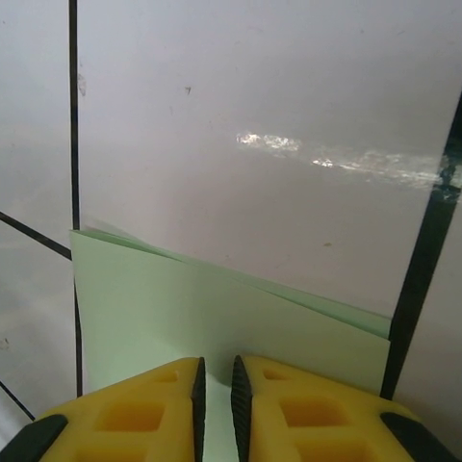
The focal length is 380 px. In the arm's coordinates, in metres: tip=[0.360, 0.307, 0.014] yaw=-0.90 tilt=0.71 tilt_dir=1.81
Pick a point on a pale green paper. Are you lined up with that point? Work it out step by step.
Pale green paper: at (367, 321)
Going straight down, the gripper lands at: (227, 371)
Gap right in the image ≈ 0.032 m
Gap up in the image ≈ 0.022 m
Image right, in the arm's axes = (cos(yaw), sin(yaw)) = (cos(-0.90), sin(-0.90)) = (0.622, -0.783)
Image up, in the arm's axes = (-sin(yaw), cos(yaw)) = (0.783, 0.622)
Move = gap right · image right + gap up · image up = 0.032 · (0.622, -0.783) + 0.022 · (0.783, 0.622) = (0.037, -0.011) m
New position = tip + move = (0.360, 0.307) + (0.037, -0.011) = (0.397, 0.296) m
Length of the move = √(0.037² + (-0.011)²) = 0.039 m
Lined up (within 0.02 m)? 0.039 ≥ 0.02, so no
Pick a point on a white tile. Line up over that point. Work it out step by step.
White tile: at (263, 139)
Going straight down, the gripper lands at: (227, 371)
Gap right in the image ≈ 0.011 m
Gap up in the image ≈ 0.056 m
Image right, in the arm's axes = (cos(yaw), sin(yaw)) = (cos(-0.90), sin(-0.90)) = (0.622, -0.783)
Image up, in the arm's axes = (-sin(yaw), cos(yaw)) = (0.783, 0.622)
Move = gap right · image right + gap up · image up = 0.011 · (0.622, -0.783) + 0.056 · (0.783, 0.622) = (0.051, 0.026) m
New position = tip + move = (0.360, 0.307) + (0.051, 0.026) = (0.411, 0.333) m
Length of the move = √(0.051² + 0.026²) = 0.057 m
Already lined up (within 0.02 m)? 0.057 ≥ 0.02, so no
